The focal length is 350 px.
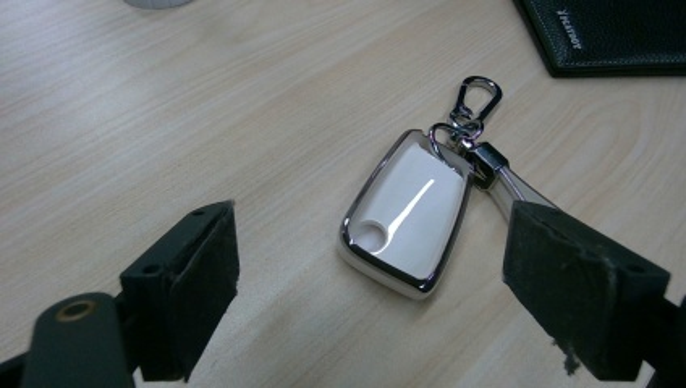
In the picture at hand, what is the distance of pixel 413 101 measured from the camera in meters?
0.181

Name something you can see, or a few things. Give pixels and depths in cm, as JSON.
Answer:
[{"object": "fob", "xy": [410, 214], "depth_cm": 13.7}]

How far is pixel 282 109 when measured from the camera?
0.177 meters

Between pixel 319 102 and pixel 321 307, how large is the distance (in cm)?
10.3

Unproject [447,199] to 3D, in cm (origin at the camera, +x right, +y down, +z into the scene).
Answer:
(4.2, 0.2, 14.1)

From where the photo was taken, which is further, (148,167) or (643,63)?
(643,63)

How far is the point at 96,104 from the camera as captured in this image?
176mm

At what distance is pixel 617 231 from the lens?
144mm

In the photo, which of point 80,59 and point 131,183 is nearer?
point 131,183

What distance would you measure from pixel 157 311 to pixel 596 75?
233 millimetres

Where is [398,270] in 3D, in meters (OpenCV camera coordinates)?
(0.020, 0.027, 0.124)

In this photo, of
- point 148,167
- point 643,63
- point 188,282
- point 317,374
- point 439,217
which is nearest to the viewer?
point 188,282

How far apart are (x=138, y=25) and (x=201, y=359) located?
20.0 centimetres

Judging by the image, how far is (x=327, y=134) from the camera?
0.169m

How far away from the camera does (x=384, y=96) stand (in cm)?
18.3

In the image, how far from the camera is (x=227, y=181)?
15.4 centimetres

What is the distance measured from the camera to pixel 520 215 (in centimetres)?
8.7

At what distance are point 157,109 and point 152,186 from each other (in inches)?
1.86
